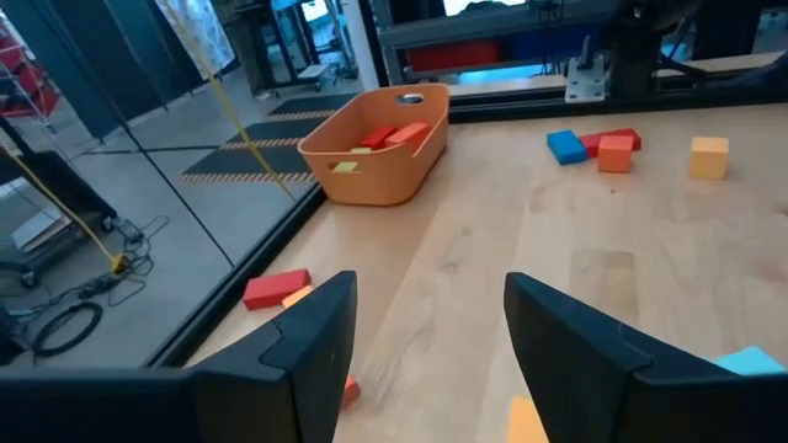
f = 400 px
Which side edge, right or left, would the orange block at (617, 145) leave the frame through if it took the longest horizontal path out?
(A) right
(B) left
(B)
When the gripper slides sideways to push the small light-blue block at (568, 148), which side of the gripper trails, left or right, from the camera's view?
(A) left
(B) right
(A)
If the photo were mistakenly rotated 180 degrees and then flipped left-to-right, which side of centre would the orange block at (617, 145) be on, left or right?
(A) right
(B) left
(A)
